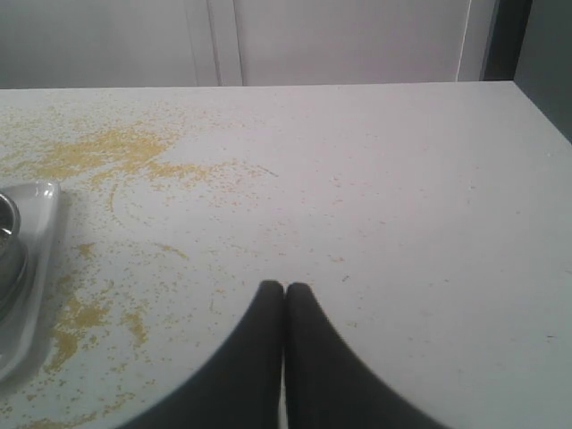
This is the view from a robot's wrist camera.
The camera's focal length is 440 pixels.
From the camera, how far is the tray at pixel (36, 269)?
383 mm

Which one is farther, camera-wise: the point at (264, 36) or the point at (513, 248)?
the point at (264, 36)

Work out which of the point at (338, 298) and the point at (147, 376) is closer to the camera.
the point at (147, 376)

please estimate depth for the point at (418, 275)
368 mm

